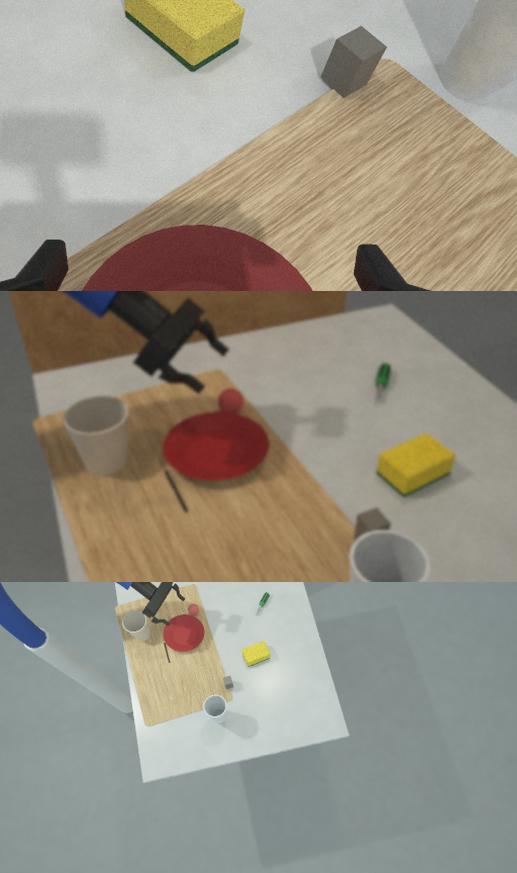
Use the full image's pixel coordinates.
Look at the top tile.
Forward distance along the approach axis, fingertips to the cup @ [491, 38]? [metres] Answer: The along-axis distance from the fingertips to the cup @ [491, 38] works out to 0.232 metres.
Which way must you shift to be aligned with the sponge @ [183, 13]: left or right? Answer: Relative to the gripper, the sponge @ [183, 13] is on the left.
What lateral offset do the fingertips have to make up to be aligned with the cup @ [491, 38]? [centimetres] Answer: Seen from the wrist camera, the cup @ [491, 38] is offset from the fingertips by 20.6 centimetres to the right.
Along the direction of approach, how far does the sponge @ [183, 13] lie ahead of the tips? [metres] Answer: The remaining forward travel before the fingers are even with the sponge @ [183, 13] is 0.256 metres.
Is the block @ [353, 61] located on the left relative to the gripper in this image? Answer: no
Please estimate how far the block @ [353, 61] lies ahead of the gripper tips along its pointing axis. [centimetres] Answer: The approach depth from the fingertips to the block @ [353, 61] is about 23.3 centimetres.
